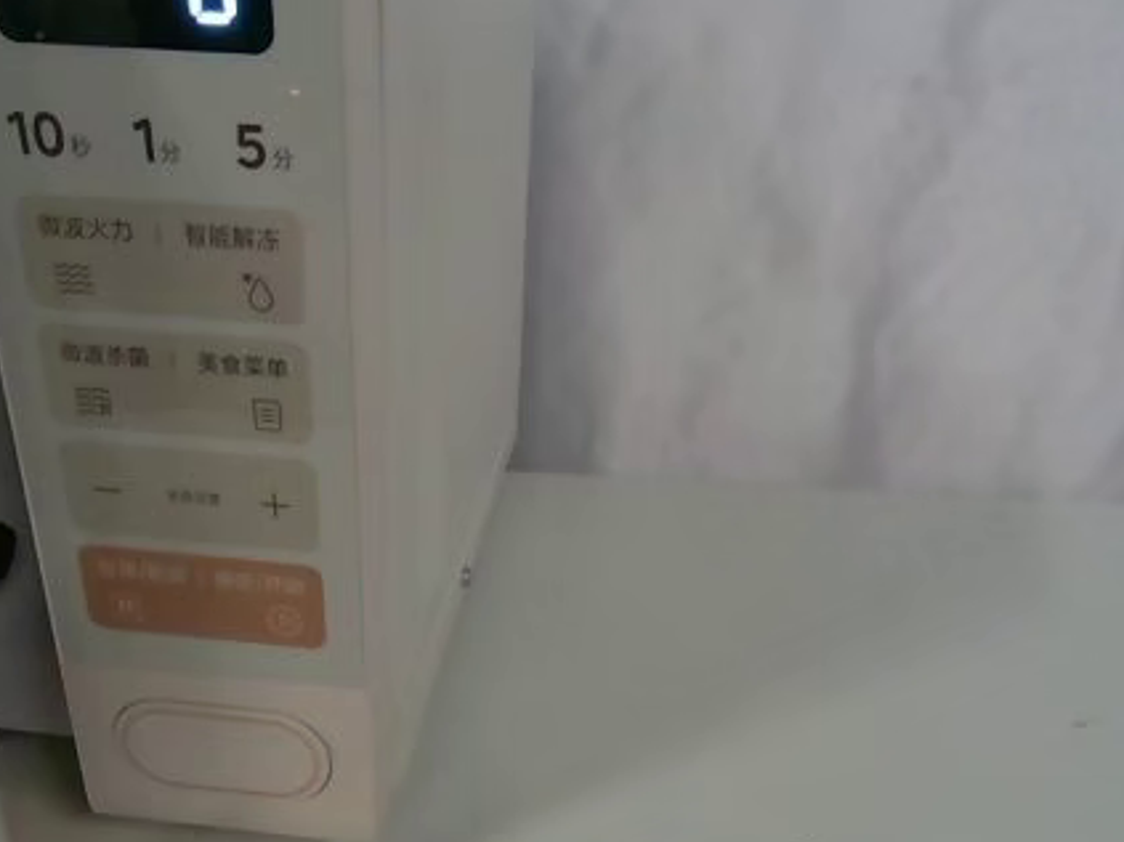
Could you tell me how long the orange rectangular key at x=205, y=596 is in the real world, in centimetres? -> Approximately 5.8 centimetres.
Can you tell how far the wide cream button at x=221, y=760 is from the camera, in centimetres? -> Estimated at 26.9 centimetres.
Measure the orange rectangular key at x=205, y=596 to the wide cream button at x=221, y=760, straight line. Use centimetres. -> roughly 5.0 centimetres
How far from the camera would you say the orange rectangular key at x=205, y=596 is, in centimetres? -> The orange rectangular key at x=205, y=596 sits about 24.4 centimetres away.
